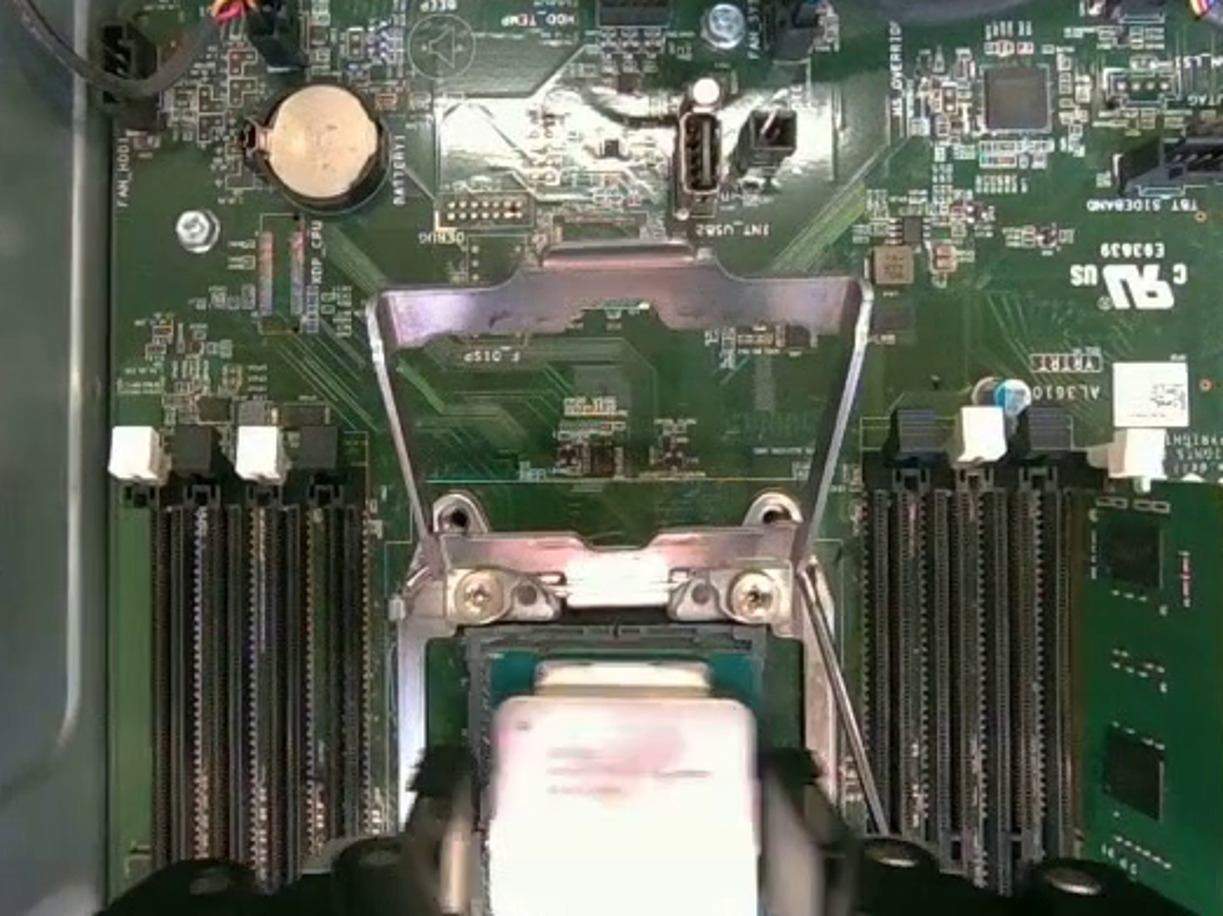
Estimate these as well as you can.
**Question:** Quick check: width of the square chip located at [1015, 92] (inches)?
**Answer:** 0.4 inches.

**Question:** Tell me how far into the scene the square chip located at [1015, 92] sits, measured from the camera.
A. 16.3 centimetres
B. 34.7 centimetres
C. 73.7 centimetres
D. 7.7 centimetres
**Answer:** A.

